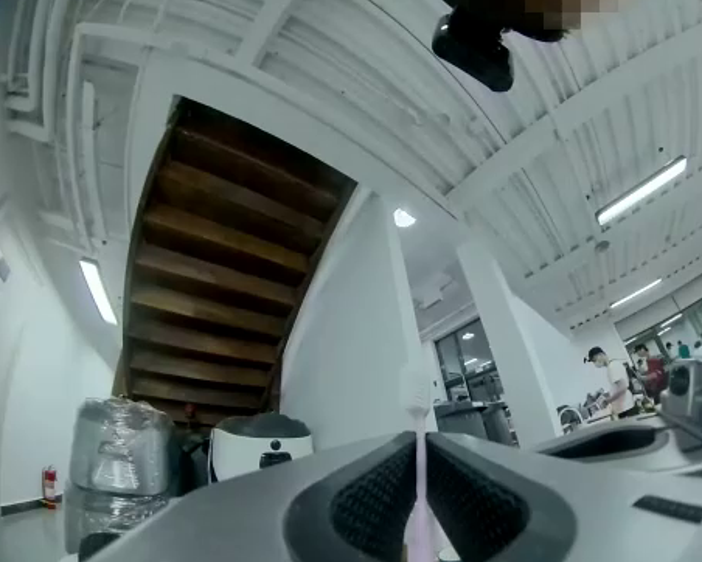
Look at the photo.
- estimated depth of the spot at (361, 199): 1687 mm
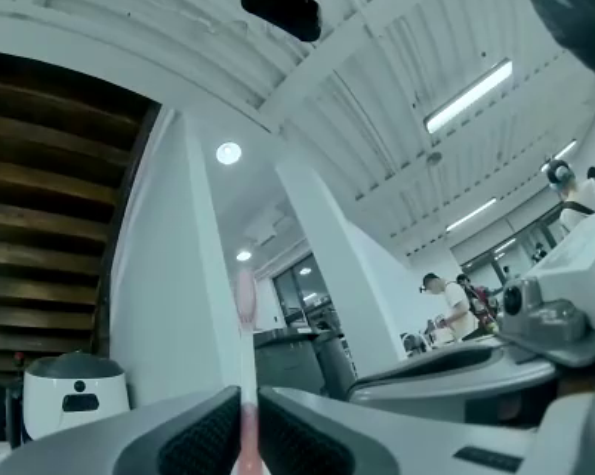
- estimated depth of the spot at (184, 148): 980 mm
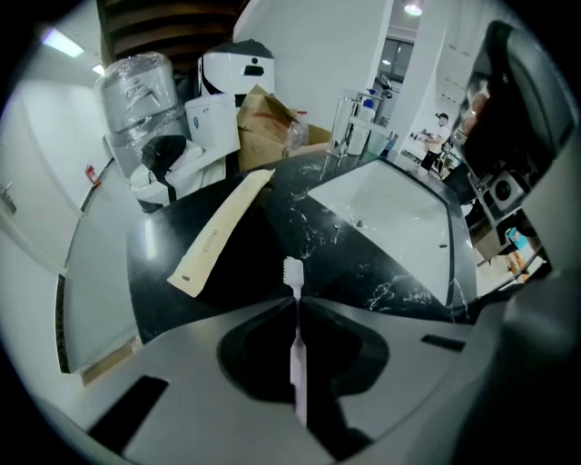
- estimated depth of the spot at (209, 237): 125 mm
